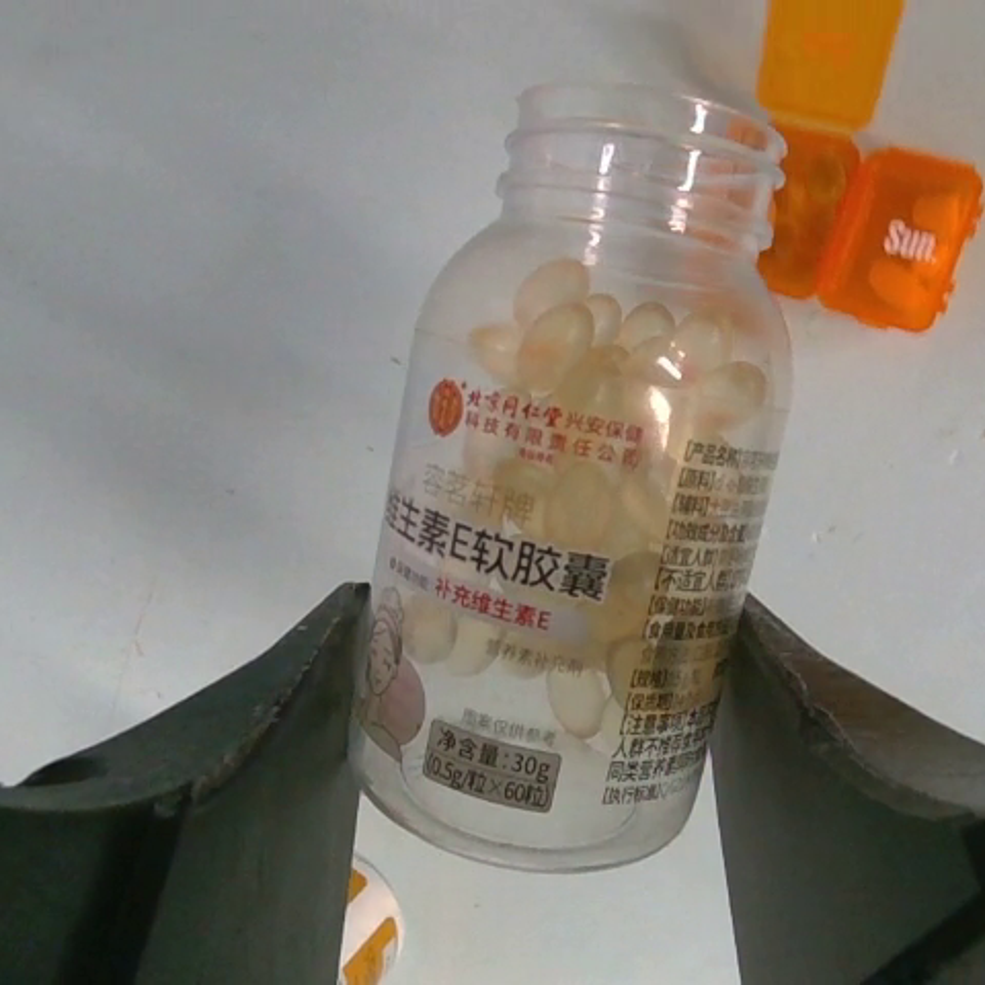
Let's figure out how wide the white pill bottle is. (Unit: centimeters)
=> 4.6 cm
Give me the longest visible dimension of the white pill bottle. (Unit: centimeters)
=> 9.1 cm
